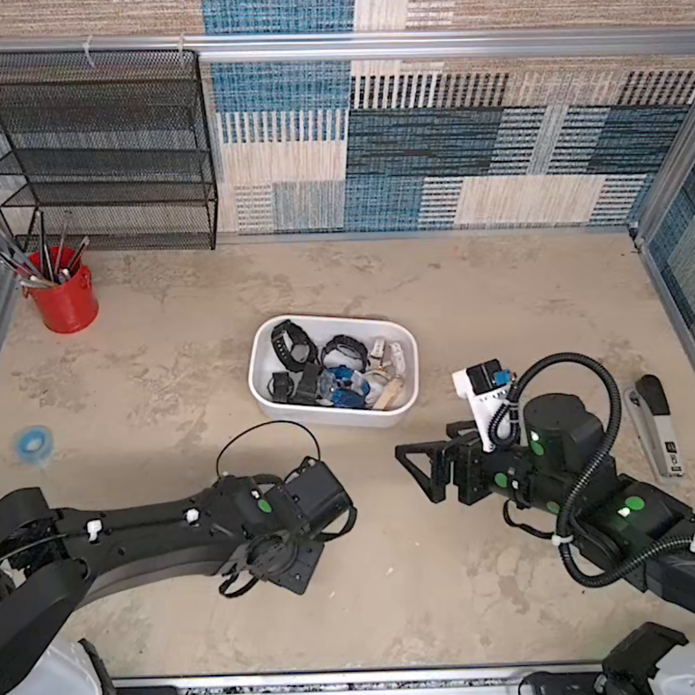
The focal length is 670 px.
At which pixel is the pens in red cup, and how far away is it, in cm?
(48, 273), 107.0 cm
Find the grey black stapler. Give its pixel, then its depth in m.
(648, 401), 0.954 m
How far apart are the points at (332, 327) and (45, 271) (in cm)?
47.1
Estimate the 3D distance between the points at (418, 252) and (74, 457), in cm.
68.2
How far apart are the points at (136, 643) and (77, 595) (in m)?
0.432
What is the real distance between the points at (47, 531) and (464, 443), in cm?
42.3
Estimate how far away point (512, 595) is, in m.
0.841
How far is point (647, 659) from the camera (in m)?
0.656
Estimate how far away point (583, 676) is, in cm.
77.3
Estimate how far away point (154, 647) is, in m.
0.811
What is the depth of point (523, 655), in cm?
79.6
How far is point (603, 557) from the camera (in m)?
0.589
